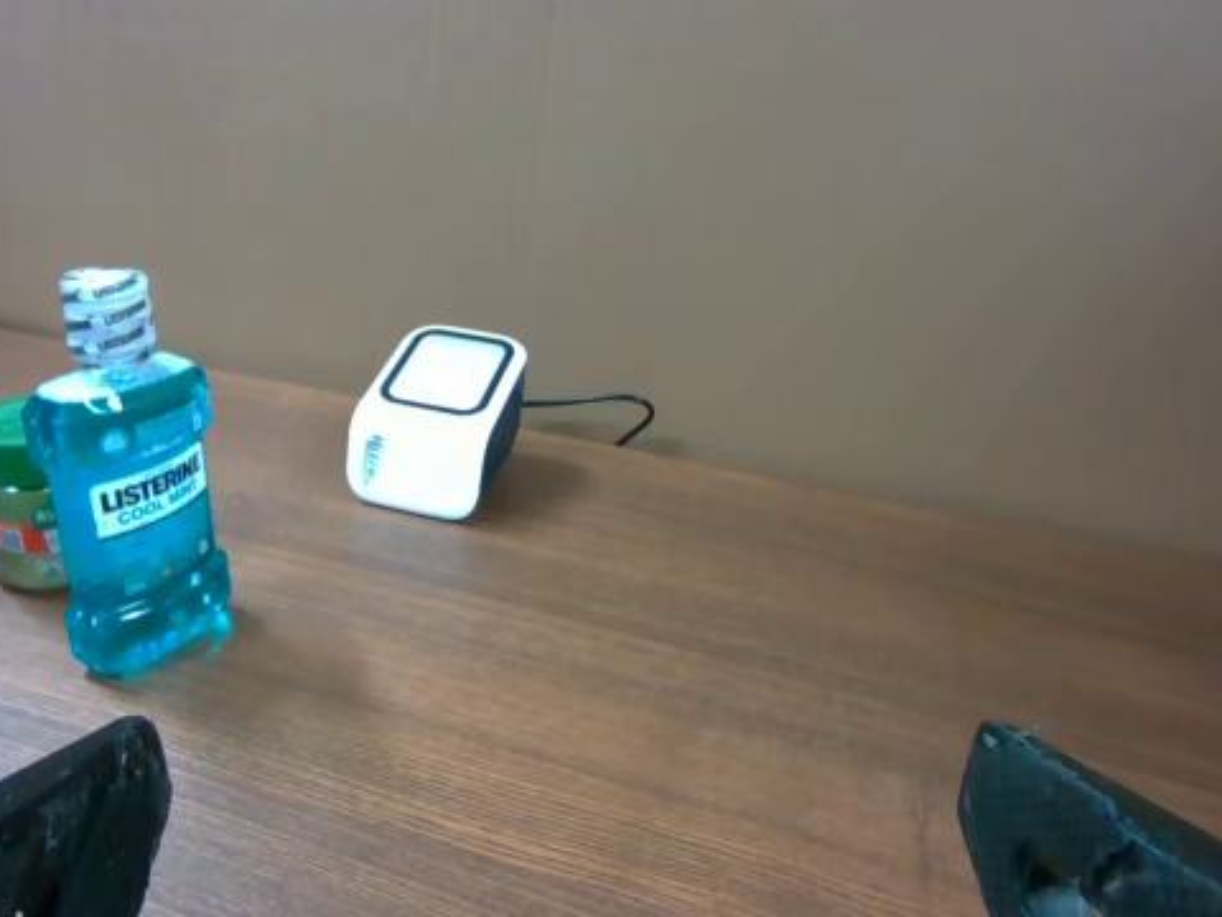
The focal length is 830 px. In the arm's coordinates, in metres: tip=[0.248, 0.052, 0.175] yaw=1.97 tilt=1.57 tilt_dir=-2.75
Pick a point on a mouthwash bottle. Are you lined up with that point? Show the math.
Mouthwash bottle: pixel (118, 419)
Going straight down, the gripper lands: below the image
Error right in the image ~ -0.171 m
Error up in the image ~ 0.228 m
Image right, in the arm's axes = (cos(yaw), sin(yaw)) = (cos(1.97), sin(1.97)) = (-0.389, 0.921)
Image up, in the arm's axes = (-sin(yaw), cos(yaw)) = (-0.921, -0.389)
Move = error right * image right + error up * image up = -0.171 * (-0.389, 0.921) + 0.228 * (-0.921, -0.389) = (-0.143, -0.246) m
Target = tip + move = (0.248, 0.052) + (-0.143, -0.246) = (0.105, -0.194) m
Length of the move = sqrt((-0.143)**2 + (-0.246)**2) = 0.285 m
Lined up (within 0.02 m)? 0.285 >= 0.02, so no
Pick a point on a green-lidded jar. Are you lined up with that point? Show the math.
Green-lidded jar: pixel (8, 485)
Going straight down, the gripper lands: below the image
Error right in the image ~ -0.251 m
Error up in the image ~ 0.271 m
Image right, in the arm's axes = (cos(yaw), sin(yaw)) = (cos(1.97), sin(1.97)) = (-0.389, 0.921)
Image up, in the arm's axes = (-sin(yaw), cos(yaw)) = (-0.921, -0.389)
Move = error right * image right + error up * image up = -0.251 * (-0.389, 0.921) + 0.271 * (-0.921, -0.389) = (-0.152, -0.337) m
Target = tip + move = (0.248, 0.052) + (-0.152, -0.337) = (0.096, -0.285) m
Length of the move = sqrt((-0.152)**2 + (-0.337)**2) = 0.370 m
Lined up (within 0.02 m)? 0.370 >= 0.02, so no
